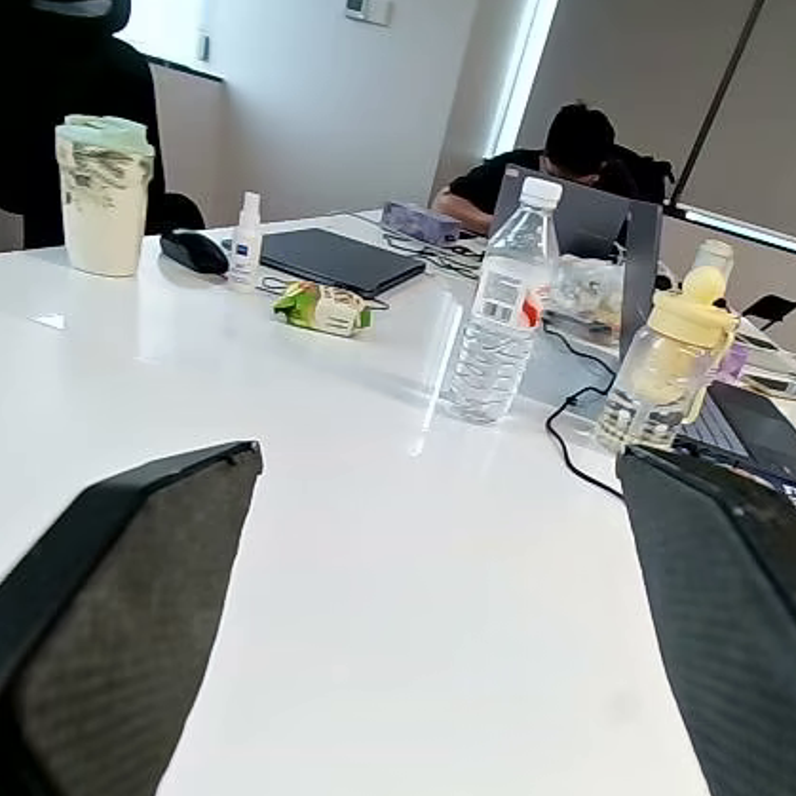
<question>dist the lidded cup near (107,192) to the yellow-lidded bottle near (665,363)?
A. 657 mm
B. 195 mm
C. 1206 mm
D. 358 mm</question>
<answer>A</answer>
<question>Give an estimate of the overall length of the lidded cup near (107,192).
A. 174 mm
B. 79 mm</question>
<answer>A</answer>
